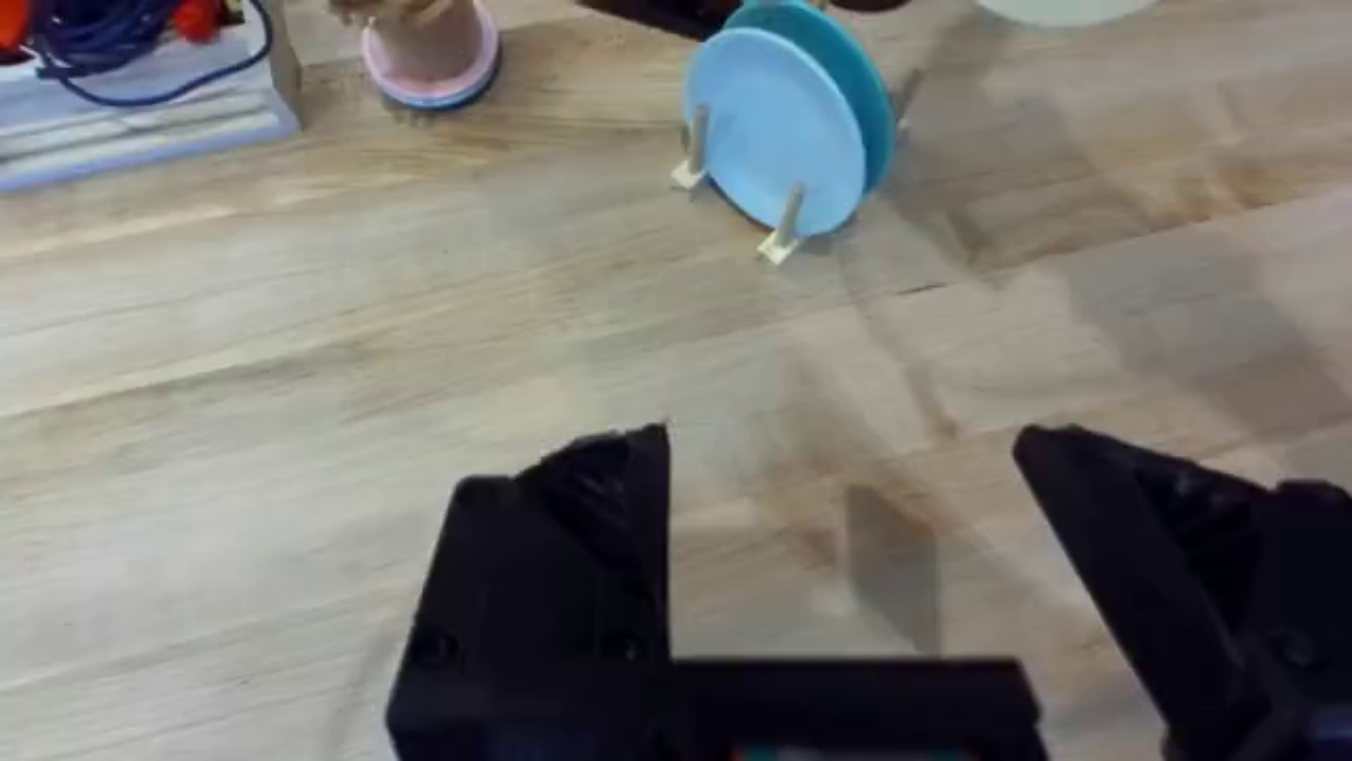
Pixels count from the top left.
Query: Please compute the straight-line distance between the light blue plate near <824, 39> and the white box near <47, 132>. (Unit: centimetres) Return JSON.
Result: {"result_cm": 42.8}
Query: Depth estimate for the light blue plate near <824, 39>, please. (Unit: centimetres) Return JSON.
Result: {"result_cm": 35.2}
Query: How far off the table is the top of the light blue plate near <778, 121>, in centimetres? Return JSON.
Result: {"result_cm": 11.1}
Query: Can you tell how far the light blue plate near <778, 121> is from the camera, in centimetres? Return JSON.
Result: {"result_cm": 38.5}
